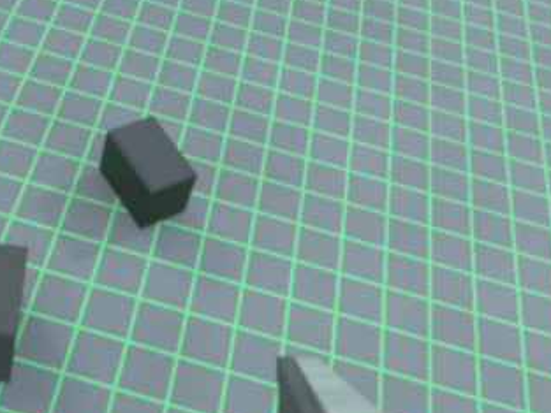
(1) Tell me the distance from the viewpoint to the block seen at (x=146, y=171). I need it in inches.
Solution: 11.0 inches.
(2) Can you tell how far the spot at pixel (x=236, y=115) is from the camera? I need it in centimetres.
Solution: 33.9 centimetres.
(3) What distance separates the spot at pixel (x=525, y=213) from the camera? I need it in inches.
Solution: 13.8 inches.
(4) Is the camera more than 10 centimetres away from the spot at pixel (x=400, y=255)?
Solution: Yep.
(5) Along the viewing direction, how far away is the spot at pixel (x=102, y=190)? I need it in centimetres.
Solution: 29.8 centimetres.
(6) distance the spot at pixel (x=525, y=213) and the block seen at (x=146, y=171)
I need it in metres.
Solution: 0.152 metres.
